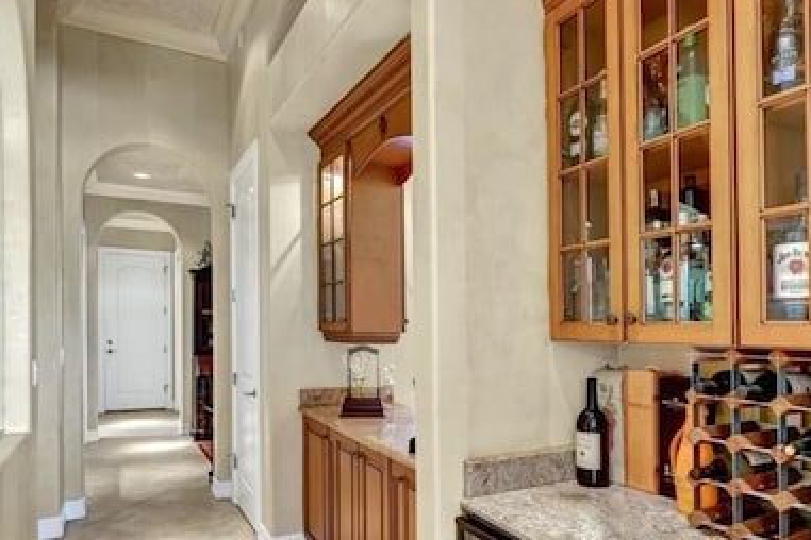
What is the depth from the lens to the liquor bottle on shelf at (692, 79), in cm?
144.7
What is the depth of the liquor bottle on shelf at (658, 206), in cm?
155.5
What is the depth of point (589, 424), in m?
1.830
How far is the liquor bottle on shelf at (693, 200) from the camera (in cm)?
145.6
